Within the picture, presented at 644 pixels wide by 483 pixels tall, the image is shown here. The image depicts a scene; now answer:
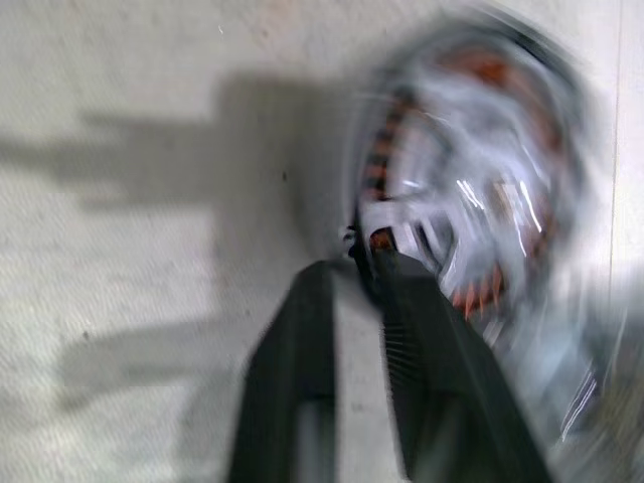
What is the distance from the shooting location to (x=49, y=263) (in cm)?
9.7

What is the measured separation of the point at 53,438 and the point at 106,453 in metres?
0.014

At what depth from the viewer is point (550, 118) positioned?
0.122 meters

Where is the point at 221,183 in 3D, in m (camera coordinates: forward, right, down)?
(0.117, -0.028, -0.017)

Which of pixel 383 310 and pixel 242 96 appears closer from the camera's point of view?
pixel 383 310

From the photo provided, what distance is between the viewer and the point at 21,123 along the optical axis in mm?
92

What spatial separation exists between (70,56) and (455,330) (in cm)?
10.9

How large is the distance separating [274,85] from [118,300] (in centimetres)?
7.8

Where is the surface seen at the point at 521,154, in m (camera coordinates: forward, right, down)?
(0.119, 0.062, -0.026)

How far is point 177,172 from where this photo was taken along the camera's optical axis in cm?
11.2

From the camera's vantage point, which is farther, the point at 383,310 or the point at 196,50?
the point at 196,50

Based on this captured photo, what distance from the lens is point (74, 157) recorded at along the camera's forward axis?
0.099 metres

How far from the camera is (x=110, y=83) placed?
0.102m

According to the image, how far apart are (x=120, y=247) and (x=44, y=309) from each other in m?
0.023

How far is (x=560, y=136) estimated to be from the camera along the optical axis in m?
0.126

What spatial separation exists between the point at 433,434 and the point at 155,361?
0.262ft

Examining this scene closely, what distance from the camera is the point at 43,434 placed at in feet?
0.316

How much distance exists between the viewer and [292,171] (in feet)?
0.406

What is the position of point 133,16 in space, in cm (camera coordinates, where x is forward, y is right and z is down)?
(10.3, -4.9, -5.9)

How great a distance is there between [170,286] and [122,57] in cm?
6.3

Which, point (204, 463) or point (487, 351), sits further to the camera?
point (204, 463)
